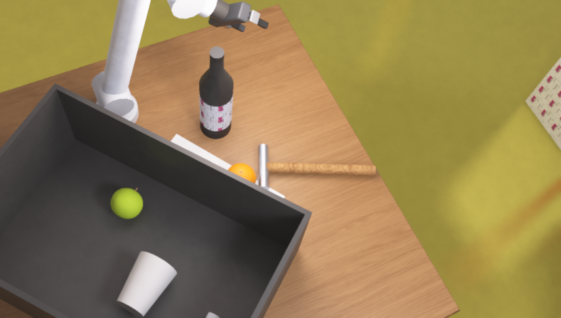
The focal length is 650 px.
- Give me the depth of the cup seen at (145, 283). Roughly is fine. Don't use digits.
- one hundred thirty-two centimetres
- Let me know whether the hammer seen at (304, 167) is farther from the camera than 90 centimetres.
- yes
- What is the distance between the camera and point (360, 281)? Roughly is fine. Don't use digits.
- one hundred forty-six centimetres
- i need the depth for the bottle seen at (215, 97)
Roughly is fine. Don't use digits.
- one hundred forty-two centimetres
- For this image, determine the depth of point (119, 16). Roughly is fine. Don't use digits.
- one hundred twenty-eight centimetres
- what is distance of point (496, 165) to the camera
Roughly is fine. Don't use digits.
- two hundred sixty centimetres
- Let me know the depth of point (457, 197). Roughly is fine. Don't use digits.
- two hundred fifty-two centimetres
